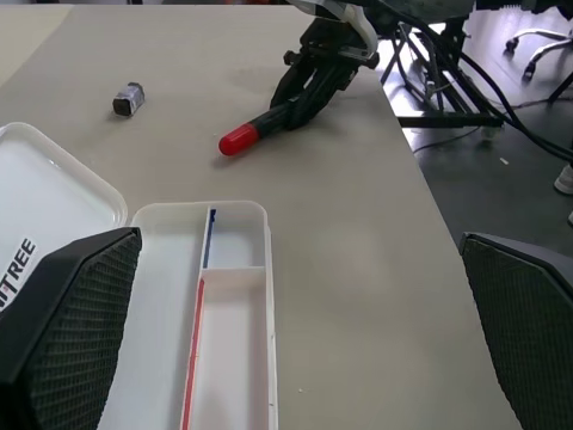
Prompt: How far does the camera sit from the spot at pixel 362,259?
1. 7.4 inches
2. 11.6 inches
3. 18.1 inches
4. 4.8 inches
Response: 2

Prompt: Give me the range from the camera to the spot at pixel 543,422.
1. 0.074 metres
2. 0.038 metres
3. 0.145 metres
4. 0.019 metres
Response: 1

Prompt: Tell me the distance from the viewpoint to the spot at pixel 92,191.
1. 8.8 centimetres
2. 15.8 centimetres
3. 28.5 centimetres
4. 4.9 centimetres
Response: 3

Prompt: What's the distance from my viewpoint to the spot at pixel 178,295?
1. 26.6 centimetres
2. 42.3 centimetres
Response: 1

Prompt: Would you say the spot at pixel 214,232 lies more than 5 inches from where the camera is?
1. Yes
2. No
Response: 1

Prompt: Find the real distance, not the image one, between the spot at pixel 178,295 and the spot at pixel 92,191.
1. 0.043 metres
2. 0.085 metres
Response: 2

